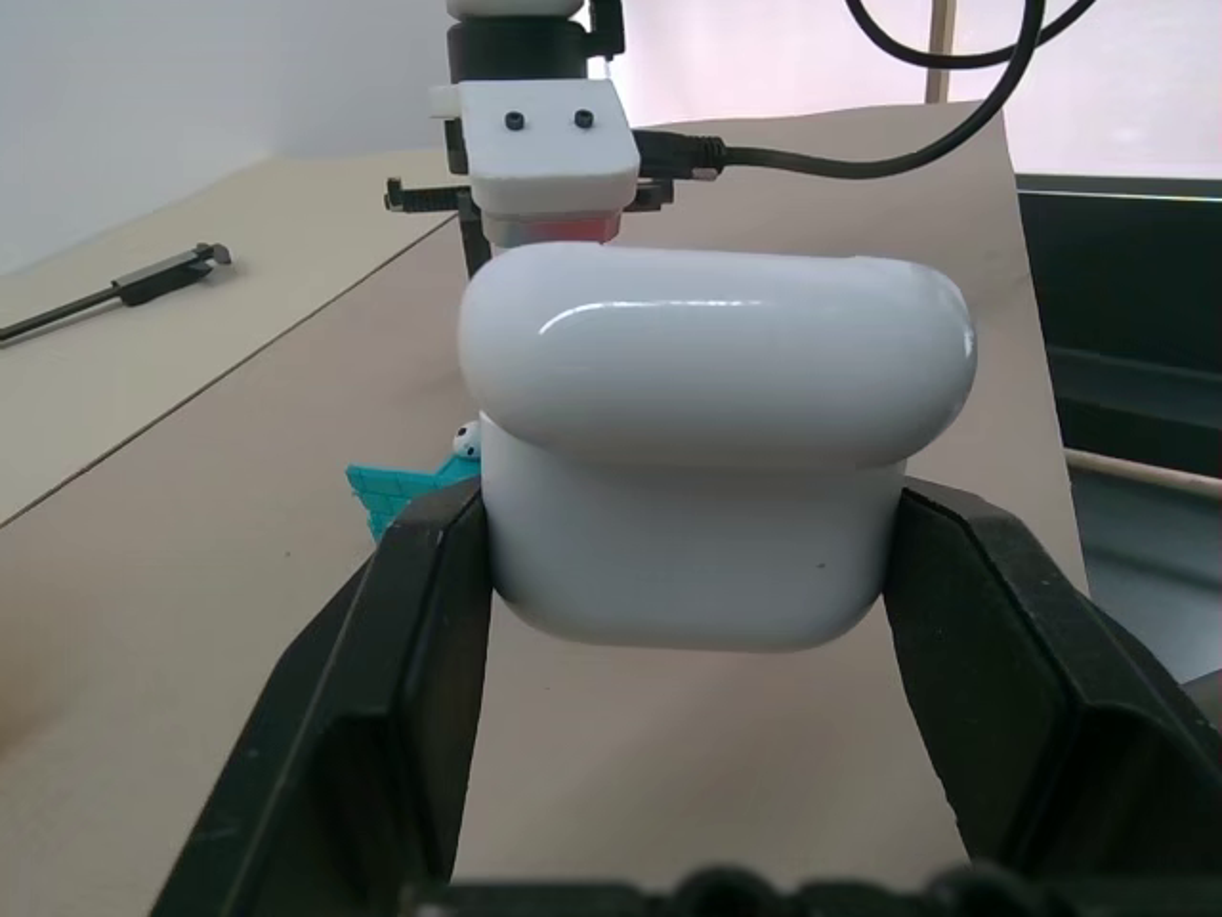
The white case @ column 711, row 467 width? 4.6cm
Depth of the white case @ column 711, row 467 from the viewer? 7.6cm
